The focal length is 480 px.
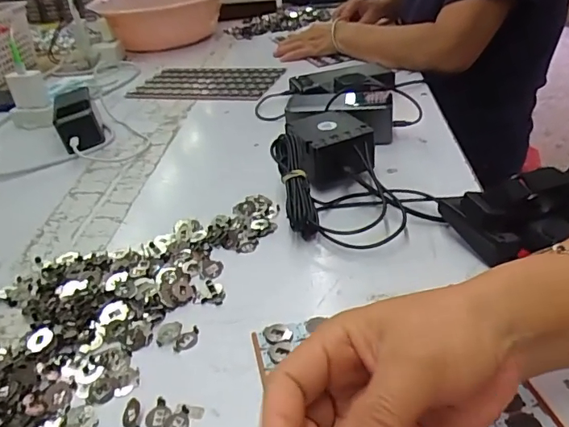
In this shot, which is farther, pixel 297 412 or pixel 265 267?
pixel 265 267

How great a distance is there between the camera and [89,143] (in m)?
0.664

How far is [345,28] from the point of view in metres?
0.903

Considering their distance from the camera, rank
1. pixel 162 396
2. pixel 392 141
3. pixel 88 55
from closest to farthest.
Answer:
pixel 162 396 → pixel 392 141 → pixel 88 55

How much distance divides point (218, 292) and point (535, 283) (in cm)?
23.6

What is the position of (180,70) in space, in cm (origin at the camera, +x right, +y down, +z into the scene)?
(-20.9, -28.7, 96.0)

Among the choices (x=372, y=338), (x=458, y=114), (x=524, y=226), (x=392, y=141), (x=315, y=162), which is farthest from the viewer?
(x=458, y=114)

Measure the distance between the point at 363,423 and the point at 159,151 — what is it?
531mm

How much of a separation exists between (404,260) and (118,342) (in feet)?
0.768

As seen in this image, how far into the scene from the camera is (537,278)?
0.793 feet

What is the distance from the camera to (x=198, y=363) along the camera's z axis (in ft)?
1.100

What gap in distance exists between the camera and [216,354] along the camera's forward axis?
34.0cm

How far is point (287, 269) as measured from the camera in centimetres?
40.9

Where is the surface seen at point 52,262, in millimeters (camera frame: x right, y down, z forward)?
(-217, 46, 448)

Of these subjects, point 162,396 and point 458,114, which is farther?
point 458,114

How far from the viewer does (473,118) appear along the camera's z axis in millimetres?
874

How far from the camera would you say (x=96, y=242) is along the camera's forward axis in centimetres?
47.4

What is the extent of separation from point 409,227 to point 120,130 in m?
0.472

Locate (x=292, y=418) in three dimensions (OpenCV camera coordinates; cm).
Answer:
(0.3, 8.1, 18.9)

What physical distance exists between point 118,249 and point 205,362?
16.9 centimetres

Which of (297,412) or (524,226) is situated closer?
(297,412)

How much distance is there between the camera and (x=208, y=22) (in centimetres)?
120.9

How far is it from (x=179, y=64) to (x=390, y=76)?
469 mm
